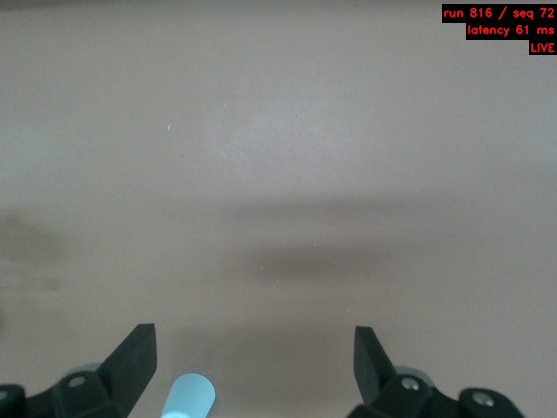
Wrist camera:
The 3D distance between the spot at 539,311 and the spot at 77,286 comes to 74.9 centimetres.
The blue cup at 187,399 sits 51.3 centimetres from the camera.
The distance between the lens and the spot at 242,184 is 52.2 centimetres.
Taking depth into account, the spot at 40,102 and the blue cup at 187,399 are 51.2 centimetres apart.
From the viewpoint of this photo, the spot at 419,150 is 50.4 centimetres away.
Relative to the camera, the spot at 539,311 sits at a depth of 52.8 centimetres.
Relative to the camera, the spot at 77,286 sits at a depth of 55.5 centimetres.
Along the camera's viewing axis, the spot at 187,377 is 56.0 centimetres out.
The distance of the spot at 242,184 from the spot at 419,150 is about 27.2 centimetres.
